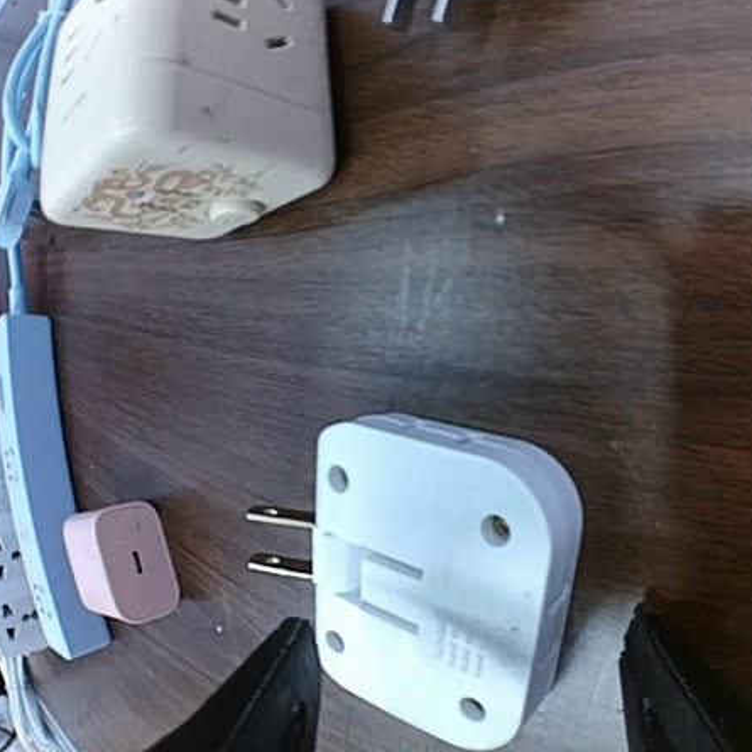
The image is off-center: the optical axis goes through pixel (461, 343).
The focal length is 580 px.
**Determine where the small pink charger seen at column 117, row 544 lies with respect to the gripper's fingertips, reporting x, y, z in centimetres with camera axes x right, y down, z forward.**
(-12.0, 1.5, 7.3)

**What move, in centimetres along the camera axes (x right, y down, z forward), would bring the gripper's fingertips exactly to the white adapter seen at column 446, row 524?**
(-0.4, -2.3, 0.5)

